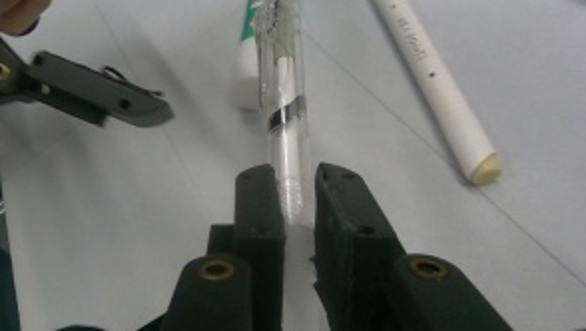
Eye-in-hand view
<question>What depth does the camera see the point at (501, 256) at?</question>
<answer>15.2 centimeters.</answer>
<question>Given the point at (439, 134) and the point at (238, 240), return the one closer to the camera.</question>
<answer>The point at (238, 240).</answer>
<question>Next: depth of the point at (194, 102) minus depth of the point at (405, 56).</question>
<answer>3.6 centimeters.</answer>
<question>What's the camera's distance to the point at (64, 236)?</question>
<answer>21.6 centimeters.</answer>
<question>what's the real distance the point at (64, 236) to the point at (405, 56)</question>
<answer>19.0 centimeters.</answer>
